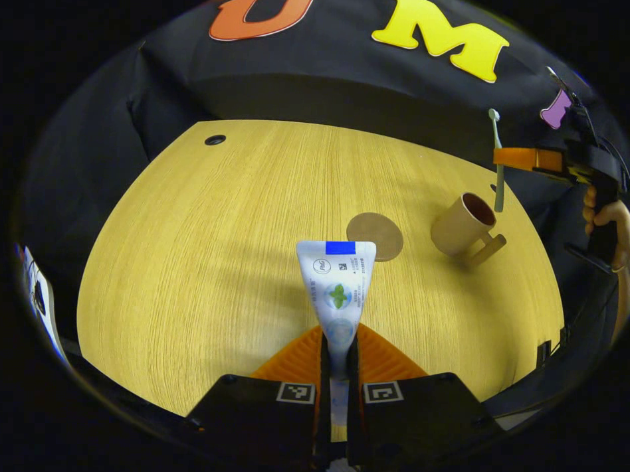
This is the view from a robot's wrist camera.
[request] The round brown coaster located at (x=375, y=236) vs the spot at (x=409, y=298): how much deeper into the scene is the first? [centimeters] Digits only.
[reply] 5.3
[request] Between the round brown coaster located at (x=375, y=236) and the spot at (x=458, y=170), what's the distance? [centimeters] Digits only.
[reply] 47.9
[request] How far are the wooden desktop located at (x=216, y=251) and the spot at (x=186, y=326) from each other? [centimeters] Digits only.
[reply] 12.1
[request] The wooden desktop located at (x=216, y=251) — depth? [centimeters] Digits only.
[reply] 26.8
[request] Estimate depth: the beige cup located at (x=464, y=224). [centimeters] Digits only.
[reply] 26.5
